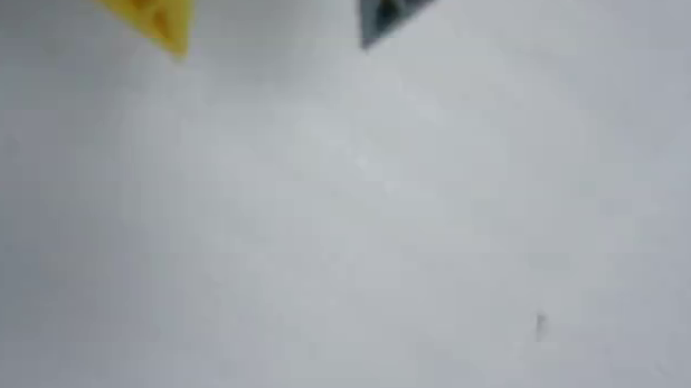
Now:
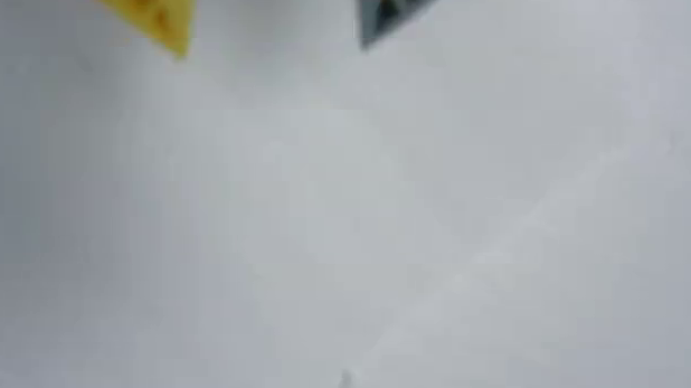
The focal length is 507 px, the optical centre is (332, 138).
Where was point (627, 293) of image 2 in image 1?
[562, 266]
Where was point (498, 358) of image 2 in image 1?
[446, 357]
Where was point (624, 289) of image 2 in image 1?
[558, 262]
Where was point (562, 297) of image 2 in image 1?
[500, 283]
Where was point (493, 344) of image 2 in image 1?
[440, 345]
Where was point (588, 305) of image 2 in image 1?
[526, 286]
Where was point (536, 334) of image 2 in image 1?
[480, 326]
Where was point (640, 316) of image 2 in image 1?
[578, 287]
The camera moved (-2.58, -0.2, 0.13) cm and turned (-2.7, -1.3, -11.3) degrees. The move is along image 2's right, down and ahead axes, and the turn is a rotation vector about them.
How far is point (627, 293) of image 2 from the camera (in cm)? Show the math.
In image 1: (562, 266)
Lens distortion: small
Without the rotation = (562, 266) rotated by (2.7, 1.3, 11.3) degrees = (546, 286)
Shift in x = 546 - 627 = -81 px
Pixels from centre = 546 - 332 = 214 px
Depth = (focal length × move right - pixels from centre × move ahead) / shift = (507 × (-2.58) - 214 × 0.13) / (-81) = (-1308.06 - 27.82) / (-81) = -1335.88 / (-81) = 16.5 cm
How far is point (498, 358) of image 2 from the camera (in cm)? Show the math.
In image 1: (446, 357)
Lens distortion: small
Without the rotation = (446, 357) rotated by (2.7, 1.3, 11.3) degrees = (413, 349)
Shift in x = 413 - 498 = -85 px
Pixels from centre = 413 - 332 = 81 px
Depth = (focal length × move right - pixels from centre × move ahead) / shift = (507 × (-2.58) - 81 × 0.13) / (-85) = (-1308.06 - 10.53) / (-85) = -1318.59 / (-85) = 15.5 cm
